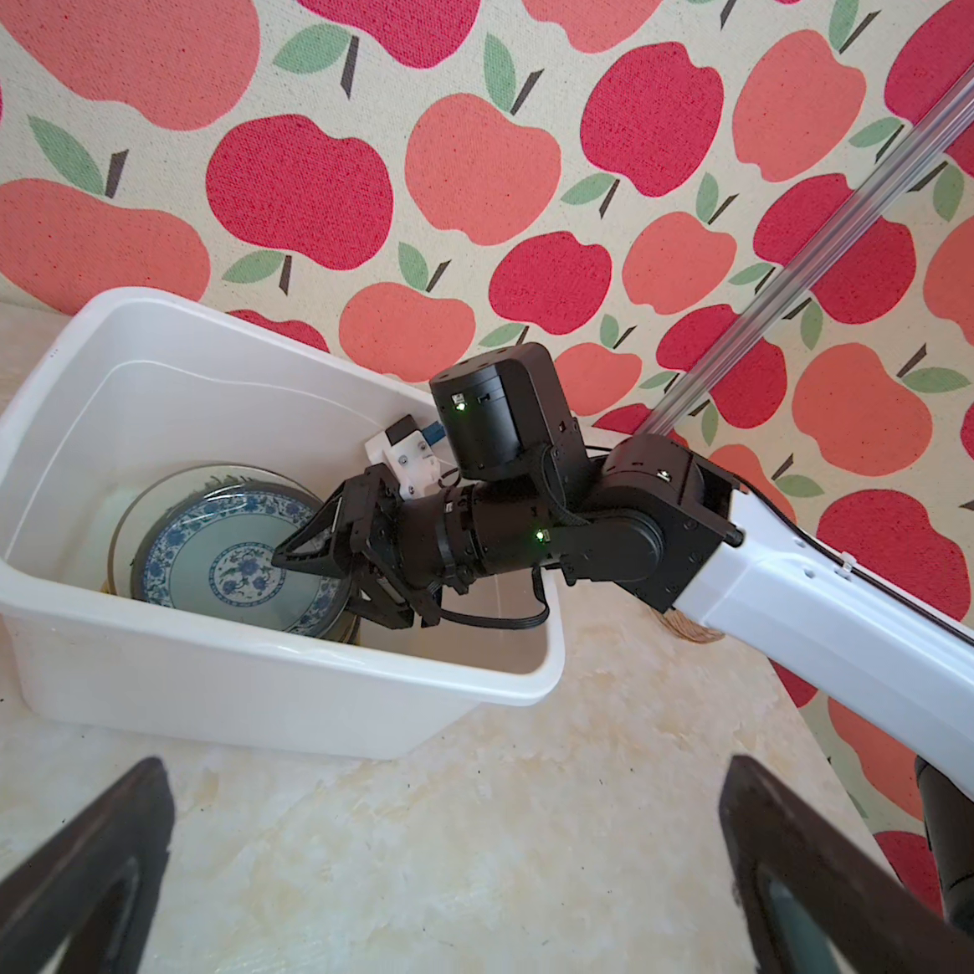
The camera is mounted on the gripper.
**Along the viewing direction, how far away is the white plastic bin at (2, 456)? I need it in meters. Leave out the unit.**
0.264

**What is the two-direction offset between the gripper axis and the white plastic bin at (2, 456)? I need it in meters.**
0.206 to the left, 0.029 down

